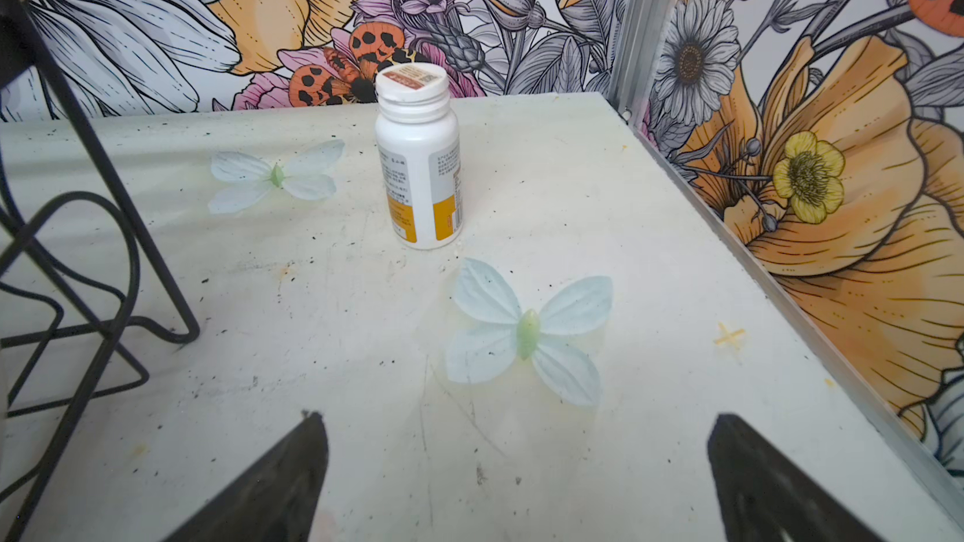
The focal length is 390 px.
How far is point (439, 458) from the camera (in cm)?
17.9
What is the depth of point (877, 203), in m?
0.26
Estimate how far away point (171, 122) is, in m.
0.36
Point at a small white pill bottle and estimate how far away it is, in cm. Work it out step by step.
Pixel: (417, 121)
Opposite edges: (410, 63), (429, 248)
Size in pixels = sqrt((429 - 410)^2 + (248 - 63)^2) = 186 px
True size ≈ 11.1 cm
Depth = focal length * true size / size in pixels = 390 * 11.1 / 186 = 23.3 cm
